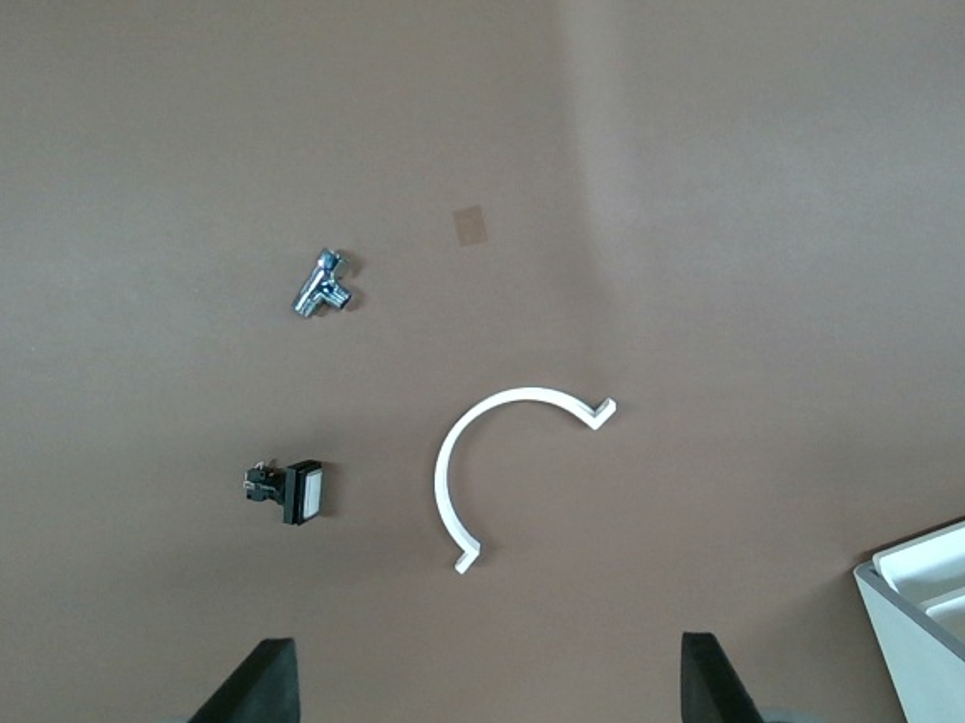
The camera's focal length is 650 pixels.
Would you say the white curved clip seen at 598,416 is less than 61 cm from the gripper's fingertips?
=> Yes.
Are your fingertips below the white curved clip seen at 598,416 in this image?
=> Yes.
